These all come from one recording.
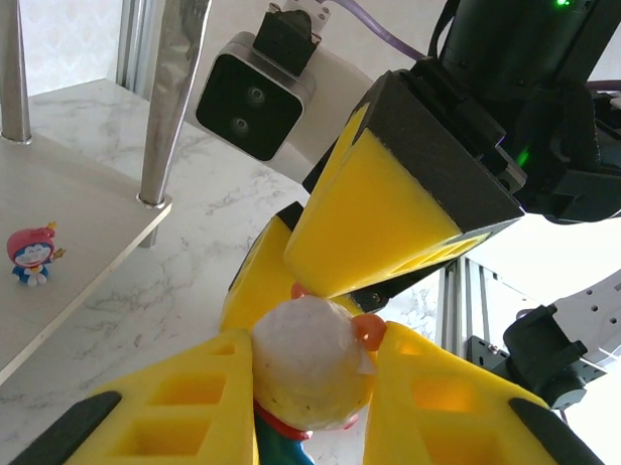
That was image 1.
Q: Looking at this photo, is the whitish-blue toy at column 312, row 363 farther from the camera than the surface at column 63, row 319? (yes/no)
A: no
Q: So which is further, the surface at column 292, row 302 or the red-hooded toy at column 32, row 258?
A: the red-hooded toy at column 32, row 258
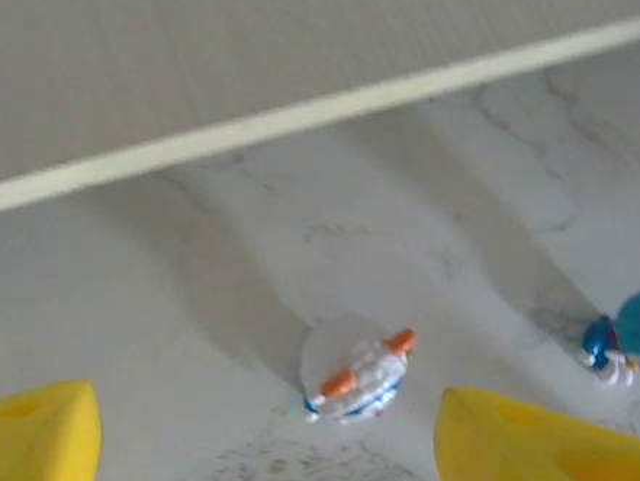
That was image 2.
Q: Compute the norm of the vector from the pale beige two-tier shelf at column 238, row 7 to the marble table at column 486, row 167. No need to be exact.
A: around 5 inches
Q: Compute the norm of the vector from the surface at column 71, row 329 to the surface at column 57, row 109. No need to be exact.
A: around 3 inches
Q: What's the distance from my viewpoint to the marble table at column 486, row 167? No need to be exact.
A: around 9 inches
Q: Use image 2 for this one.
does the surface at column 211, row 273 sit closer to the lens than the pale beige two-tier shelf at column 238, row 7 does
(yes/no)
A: no
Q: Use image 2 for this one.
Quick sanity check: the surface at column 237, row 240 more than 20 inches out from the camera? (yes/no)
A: no
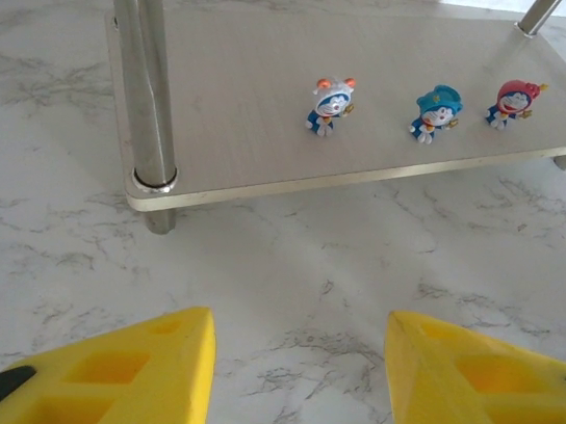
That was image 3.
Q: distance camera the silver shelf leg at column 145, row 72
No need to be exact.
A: around 8 inches
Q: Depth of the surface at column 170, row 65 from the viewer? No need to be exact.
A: around 13 inches
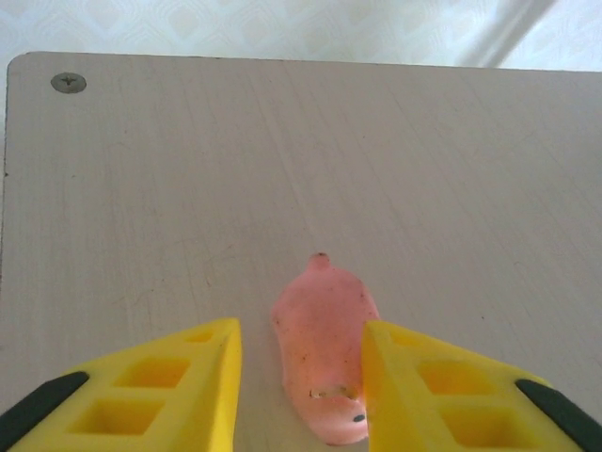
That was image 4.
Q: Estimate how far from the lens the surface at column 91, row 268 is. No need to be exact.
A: around 4 inches
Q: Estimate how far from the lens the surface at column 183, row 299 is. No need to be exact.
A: around 4 inches
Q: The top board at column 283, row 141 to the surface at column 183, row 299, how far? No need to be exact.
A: around 3 inches
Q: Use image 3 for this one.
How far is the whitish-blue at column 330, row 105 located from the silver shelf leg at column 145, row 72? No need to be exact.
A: around 6 inches
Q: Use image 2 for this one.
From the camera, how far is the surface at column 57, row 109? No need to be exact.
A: around 5 inches
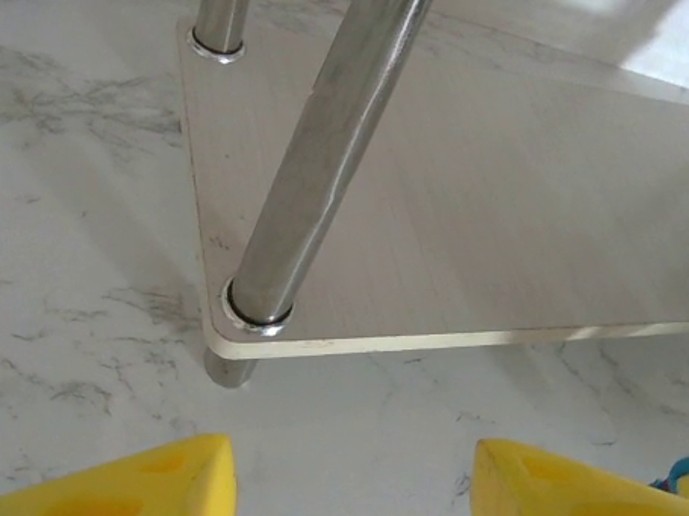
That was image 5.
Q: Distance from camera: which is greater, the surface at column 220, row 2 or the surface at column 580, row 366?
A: the surface at column 580, row 366
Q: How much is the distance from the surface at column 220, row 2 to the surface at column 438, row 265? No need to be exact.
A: around 7 inches
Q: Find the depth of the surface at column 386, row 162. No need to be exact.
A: around 13 inches
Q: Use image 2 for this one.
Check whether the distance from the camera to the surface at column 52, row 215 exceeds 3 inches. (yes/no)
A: yes
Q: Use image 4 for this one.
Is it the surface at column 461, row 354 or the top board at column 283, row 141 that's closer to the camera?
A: the surface at column 461, row 354
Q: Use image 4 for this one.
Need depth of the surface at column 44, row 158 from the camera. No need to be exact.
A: around 5 inches
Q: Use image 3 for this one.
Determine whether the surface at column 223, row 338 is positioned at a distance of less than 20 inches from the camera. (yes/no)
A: yes
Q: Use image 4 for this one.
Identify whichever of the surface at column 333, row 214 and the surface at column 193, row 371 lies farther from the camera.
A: the surface at column 333, row 214
